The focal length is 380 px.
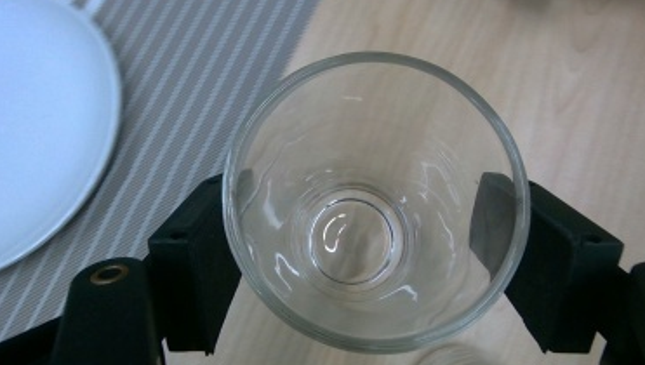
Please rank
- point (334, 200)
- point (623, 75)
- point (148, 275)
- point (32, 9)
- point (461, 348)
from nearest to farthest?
point (148, 275)
point (334, 200)
point (461, 348)
point (623, 75)
point (32, 9)

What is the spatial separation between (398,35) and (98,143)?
21.0 cm

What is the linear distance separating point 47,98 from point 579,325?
31.8 cm

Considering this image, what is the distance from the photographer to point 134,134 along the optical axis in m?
0.255

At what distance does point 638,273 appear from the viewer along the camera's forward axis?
0.212 ft

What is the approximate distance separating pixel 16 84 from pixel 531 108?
13.71 inches

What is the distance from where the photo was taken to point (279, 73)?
25.5 centimetres

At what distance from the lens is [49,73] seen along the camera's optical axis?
0.266m

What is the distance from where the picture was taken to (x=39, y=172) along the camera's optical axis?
0.251m

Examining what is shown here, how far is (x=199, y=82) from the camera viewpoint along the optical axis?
25.9 cm

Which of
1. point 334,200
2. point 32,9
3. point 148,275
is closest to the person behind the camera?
point 148,275

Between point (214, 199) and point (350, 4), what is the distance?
222mm

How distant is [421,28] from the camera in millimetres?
253

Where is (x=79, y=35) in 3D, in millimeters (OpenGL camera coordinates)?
(-168, 102, -264)

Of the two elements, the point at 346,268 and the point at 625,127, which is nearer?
the point at 346,268

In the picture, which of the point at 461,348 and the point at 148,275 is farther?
the point at 461,348

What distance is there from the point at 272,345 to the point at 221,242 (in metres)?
0.150

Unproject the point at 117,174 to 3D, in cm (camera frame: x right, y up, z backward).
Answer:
(-13.5, 0.5, -24.9)

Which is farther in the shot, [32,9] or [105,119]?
[32,9]

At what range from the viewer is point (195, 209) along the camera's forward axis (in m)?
0.083

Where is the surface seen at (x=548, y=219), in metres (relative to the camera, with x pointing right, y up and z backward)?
(0.047, -0.008, -0.076)

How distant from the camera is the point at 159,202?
24.1 centimetres

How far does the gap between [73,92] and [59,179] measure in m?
0.061
